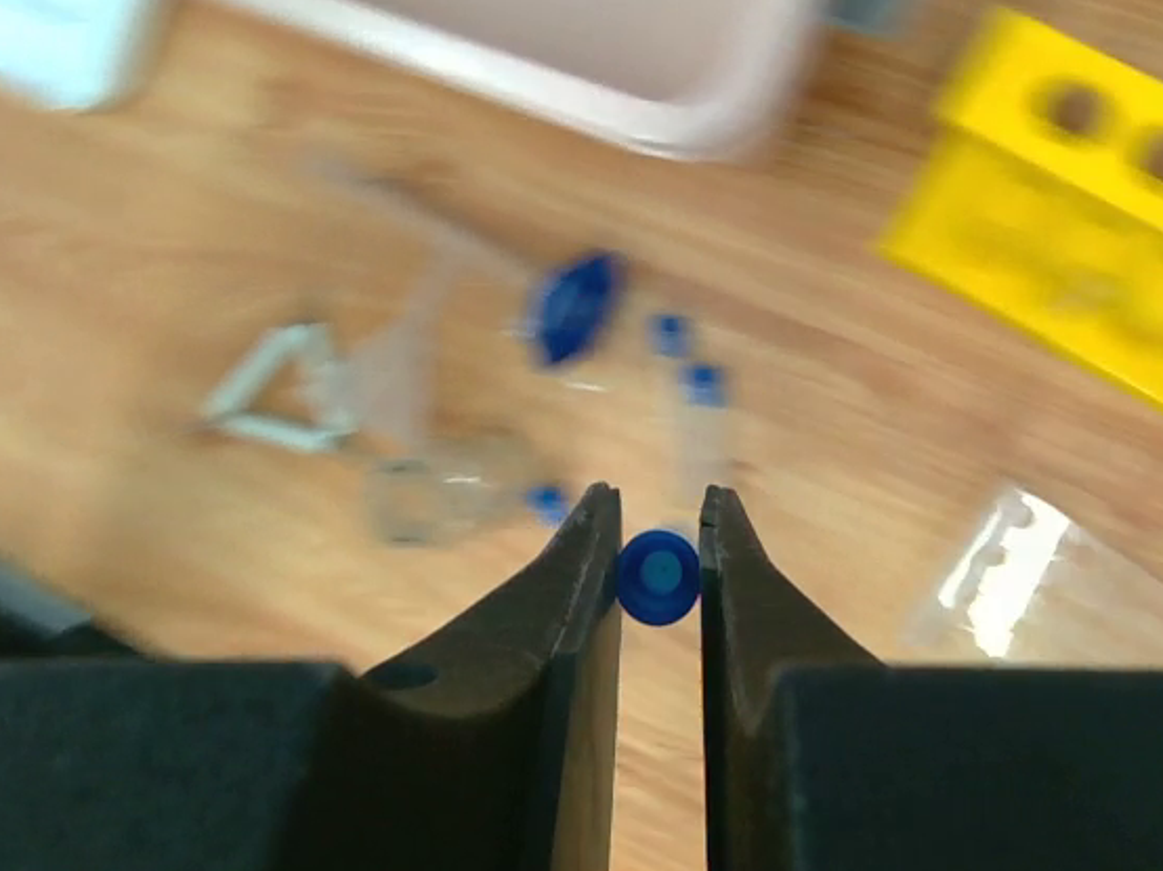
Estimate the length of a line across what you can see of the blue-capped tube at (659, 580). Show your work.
Physical span ≈ 1.4 cm
Endpoints: (659, 529), (659, 626)
Apparent span = 626 - 529 = 97 px
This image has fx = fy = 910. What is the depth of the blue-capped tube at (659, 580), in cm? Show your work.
Distance from the camera = focal length * physical span / apparent span = 910 * 1.4 / 97 = 13.1 cm
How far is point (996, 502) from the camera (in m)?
0.37
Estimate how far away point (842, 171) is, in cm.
37.8
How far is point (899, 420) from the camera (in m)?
0.37
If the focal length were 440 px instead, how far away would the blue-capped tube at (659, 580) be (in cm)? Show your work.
Distance from the camera = focal length * physical span / apparent span = 440 * 1.4 / 97 = 6.4 cm
